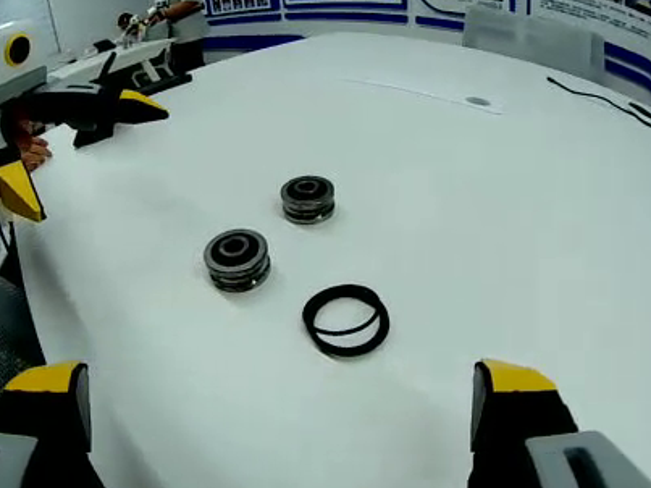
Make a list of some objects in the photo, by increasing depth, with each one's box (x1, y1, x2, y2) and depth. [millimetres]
- black rubber ring: [302, 284, 389, 357], 193 mm
- metal pulley wheel: [204, 228, 271, 292], 206 mm
- metal pulley wheel: [281, 175, 334, 225], 251 mm

